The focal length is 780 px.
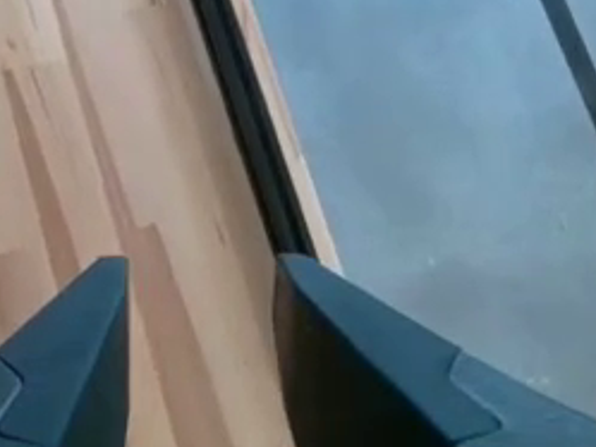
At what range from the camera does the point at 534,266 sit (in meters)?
1.89

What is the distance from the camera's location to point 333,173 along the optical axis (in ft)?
5.58

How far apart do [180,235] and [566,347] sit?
1.54 m

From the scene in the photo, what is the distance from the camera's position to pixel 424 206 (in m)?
1.79

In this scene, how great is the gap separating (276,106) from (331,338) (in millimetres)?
468

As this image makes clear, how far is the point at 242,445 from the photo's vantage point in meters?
0.49

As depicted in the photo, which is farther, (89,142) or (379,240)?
(379,240)

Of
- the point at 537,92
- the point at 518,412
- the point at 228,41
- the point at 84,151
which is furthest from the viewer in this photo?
the point at 537,92

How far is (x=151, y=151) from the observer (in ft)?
1.66

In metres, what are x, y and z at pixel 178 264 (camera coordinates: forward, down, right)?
(0.497, 0.026, -0.077)

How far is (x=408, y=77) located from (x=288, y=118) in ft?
4.44

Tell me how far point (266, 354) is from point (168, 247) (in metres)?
0.09

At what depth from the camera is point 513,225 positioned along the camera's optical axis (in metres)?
1.89

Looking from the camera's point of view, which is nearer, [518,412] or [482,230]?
[518,412]

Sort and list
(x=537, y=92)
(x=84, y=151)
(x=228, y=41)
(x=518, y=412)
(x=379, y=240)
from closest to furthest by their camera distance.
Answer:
1. (x=518, y=412)
2. (x=84, y=151)
3. (x=228, y=41)
4. (x=379, y=240)
5. (x=537, y=92)

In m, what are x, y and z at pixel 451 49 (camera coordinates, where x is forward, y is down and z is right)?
(1.935, -0.419, 0.353)

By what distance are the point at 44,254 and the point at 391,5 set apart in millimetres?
1564

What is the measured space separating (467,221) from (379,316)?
5.846 ft

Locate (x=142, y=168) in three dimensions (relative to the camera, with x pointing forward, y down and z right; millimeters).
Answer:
(499, -35, -102)

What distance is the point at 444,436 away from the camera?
66 millimetres

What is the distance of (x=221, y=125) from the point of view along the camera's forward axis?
532 millimetres

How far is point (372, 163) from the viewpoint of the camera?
1.75m

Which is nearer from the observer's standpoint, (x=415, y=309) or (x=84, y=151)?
(x=84, y=151)
